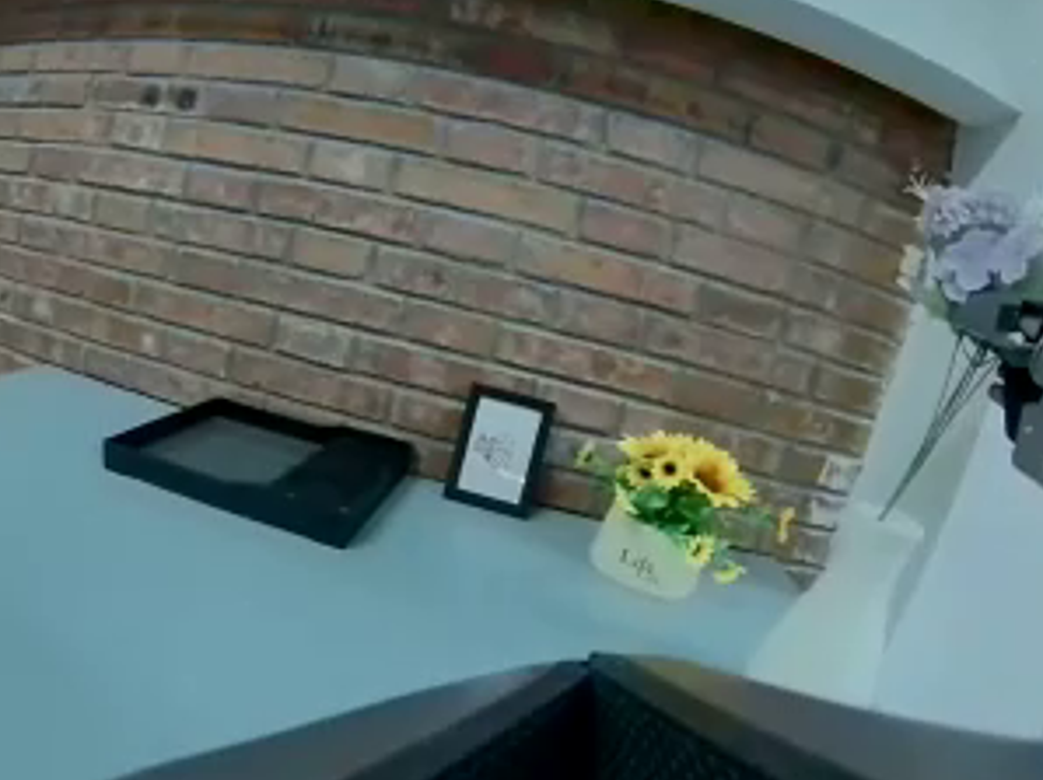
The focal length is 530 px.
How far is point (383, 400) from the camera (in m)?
0.69
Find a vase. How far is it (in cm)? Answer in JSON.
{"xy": [631, 554], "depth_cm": 56.0}
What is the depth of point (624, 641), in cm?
47.2
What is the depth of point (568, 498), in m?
0.72
